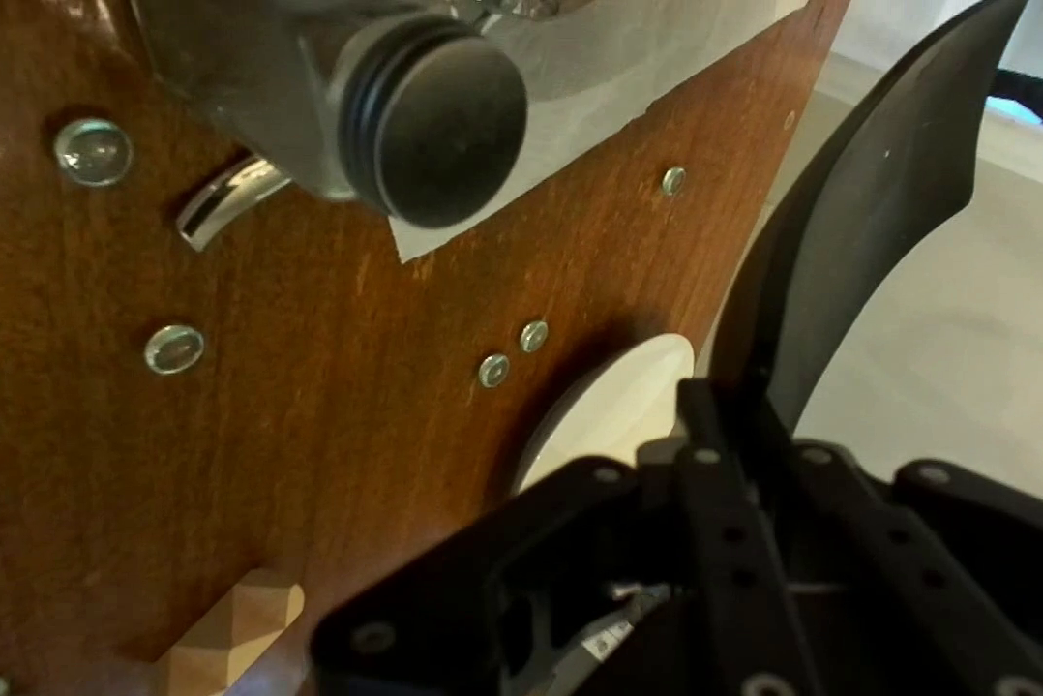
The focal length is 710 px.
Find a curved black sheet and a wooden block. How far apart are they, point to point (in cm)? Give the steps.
Curved black sheet: at (862, 203), depth ≈ 17.0 cm
Wooden block: at (234, 628), depth ≈ 32.3 cm
Offset across the image ≈ 27.8 cm
Depth offset = 32.3 - 17.0 = 15.3 cm
Straight-line distance = √(offset across the image² + depth offset²) = √(27.8² + 15.3²) = 31.7 cm
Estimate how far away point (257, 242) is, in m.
0.247
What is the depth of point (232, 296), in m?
0.251
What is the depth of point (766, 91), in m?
0.487
